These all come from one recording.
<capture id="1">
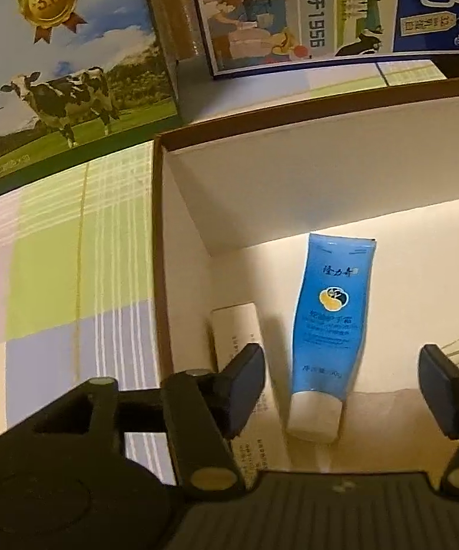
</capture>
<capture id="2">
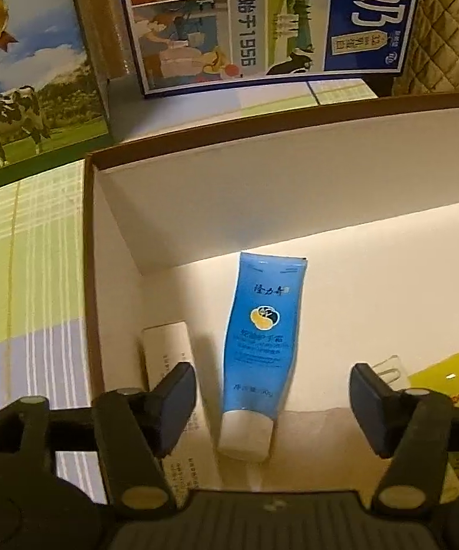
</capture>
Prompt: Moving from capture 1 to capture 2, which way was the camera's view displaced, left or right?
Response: right

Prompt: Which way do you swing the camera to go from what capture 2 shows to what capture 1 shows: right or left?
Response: left

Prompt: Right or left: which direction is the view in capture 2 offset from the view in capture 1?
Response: right

